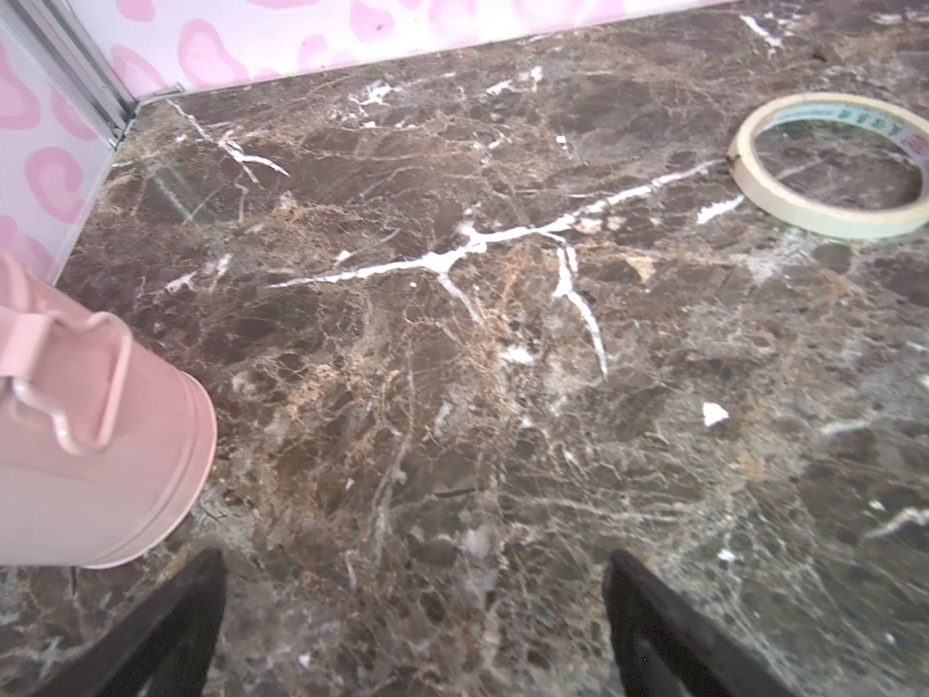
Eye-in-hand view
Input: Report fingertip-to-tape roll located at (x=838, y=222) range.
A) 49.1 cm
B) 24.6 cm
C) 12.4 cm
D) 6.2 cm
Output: B
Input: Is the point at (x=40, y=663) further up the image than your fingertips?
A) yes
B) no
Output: B
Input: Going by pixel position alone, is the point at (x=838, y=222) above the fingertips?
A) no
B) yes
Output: B
